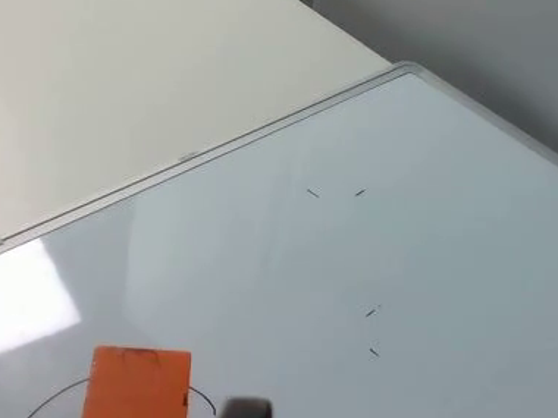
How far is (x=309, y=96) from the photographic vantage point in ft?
2.832

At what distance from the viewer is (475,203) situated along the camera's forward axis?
76.4 cm

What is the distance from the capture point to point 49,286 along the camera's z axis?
628 mm

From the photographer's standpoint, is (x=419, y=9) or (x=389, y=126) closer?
(x=389, y=126)

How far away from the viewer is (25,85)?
0.803 metres

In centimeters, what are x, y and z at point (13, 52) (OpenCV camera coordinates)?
(-24.3, -14.4, 83.9)

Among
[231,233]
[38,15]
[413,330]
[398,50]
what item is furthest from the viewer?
[398,50]

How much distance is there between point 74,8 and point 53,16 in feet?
0.088

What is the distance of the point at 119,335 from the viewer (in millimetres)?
604

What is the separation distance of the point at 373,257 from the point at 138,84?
290mm

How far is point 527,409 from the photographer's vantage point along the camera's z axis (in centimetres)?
60.5

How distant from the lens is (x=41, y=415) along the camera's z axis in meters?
0.550

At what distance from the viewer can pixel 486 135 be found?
84.4 centimetres

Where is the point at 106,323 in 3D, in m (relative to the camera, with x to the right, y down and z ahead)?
(-0.117, 0.078, 0.610)

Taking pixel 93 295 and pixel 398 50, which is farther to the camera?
pixel 398 50

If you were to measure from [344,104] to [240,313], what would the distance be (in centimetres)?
28.9

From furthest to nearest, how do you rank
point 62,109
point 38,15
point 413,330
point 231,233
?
1. point 38,15
2. point 62,109
3. point 231,233
4. point 413,330

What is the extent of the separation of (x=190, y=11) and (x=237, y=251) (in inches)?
14.36

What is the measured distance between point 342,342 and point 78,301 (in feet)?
0.608

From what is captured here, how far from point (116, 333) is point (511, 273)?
312 millimetres

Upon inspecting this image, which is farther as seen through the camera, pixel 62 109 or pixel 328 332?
pixel 62 109

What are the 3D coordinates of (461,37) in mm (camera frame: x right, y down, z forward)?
(185, -174, 904)

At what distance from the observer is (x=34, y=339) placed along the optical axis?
1.940 ft
